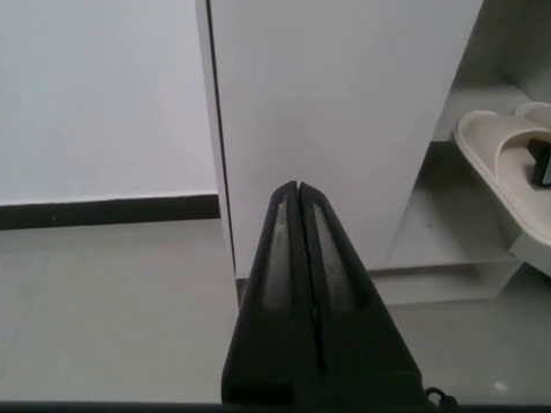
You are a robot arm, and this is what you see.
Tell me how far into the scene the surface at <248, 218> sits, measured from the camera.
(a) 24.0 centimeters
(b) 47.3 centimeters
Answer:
(b) 47.3 centimeters
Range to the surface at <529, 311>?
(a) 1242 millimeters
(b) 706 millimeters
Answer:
(b) 706 millimeters
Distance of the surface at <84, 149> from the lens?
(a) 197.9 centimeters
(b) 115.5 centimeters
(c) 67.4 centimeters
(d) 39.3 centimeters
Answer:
(c) 67.4 centimeters
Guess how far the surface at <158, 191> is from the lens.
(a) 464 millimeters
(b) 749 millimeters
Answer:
(b) 749 millimeters
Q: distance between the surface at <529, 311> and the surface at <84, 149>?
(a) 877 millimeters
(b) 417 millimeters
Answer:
(a) 877 millimeters
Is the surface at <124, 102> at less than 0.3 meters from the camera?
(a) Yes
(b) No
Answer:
(b) No
